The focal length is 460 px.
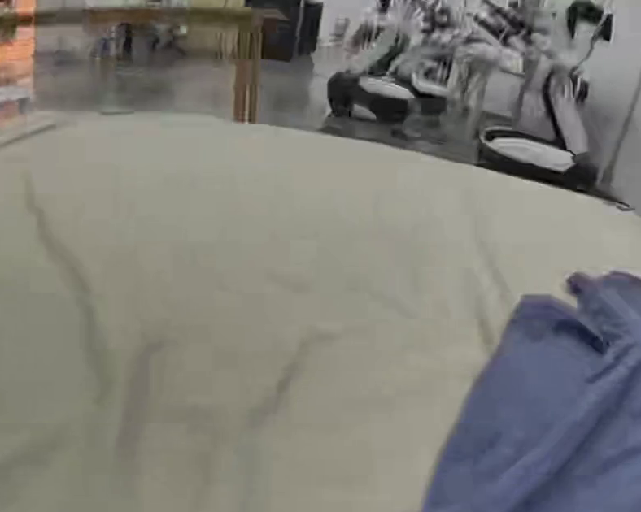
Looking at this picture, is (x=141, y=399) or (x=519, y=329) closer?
(x=141, y=399)

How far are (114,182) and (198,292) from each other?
0.310 meters

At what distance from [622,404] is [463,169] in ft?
2.469

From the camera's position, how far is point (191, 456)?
23.3 centimetres

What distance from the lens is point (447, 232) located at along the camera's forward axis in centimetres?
60.3

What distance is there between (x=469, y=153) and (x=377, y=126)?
768mm

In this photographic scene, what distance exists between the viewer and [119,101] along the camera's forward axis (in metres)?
3.824

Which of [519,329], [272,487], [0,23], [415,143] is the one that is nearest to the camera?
[272,487]

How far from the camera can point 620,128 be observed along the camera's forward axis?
3031 mm

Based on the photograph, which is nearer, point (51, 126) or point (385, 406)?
point (385, 406)

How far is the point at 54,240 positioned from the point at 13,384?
0.214m

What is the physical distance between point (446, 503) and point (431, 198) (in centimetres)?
55.9

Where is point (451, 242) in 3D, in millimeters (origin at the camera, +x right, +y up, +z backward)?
(165, 19, -569)

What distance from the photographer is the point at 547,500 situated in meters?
0.225

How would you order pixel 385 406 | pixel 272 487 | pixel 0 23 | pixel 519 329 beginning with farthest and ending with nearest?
pixel 0 23, pixel 519 329, pixel 385 406, pixel 272 487

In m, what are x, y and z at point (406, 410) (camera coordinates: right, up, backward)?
(0.057, -0.102, -0.290)

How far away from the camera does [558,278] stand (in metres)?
0.533

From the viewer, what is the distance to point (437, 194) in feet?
2.478

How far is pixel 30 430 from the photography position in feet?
0.739

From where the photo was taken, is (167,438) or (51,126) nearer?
(167,438)

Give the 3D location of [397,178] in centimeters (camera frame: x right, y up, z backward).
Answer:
(13.3, 13.8, -79.7)

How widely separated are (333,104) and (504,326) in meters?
3.560

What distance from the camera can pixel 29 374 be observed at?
265mm
